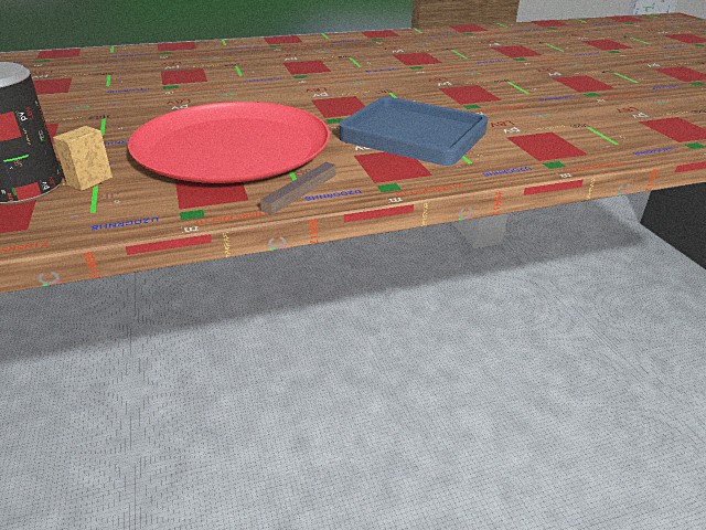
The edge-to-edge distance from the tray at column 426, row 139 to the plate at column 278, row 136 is 15 mm.
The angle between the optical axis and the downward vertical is 55 deg.
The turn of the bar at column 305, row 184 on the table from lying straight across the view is 56 deg.
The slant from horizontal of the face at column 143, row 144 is 30 deg.
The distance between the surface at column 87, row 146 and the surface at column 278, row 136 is 205 mm.
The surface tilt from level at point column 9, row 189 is 90 deg.
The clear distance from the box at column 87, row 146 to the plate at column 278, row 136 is 23 mm.
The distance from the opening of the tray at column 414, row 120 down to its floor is 11 mm.
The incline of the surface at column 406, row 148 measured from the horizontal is 89 deg.
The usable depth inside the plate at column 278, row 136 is 14 mm.
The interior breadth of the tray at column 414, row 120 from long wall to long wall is 110 mm.
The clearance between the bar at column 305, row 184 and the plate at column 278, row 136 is 11 mm.
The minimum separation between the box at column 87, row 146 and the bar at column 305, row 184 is 170 mm.
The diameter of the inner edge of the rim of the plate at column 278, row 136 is 209 mm.
